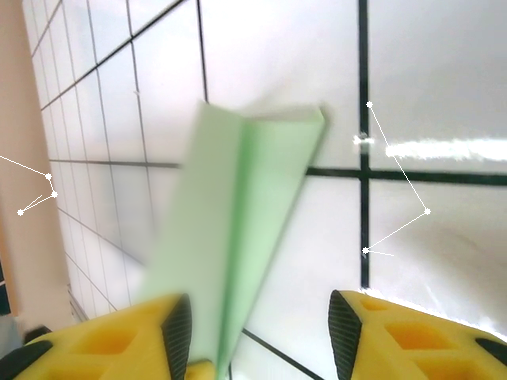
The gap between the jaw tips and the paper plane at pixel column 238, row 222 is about 9 cm.
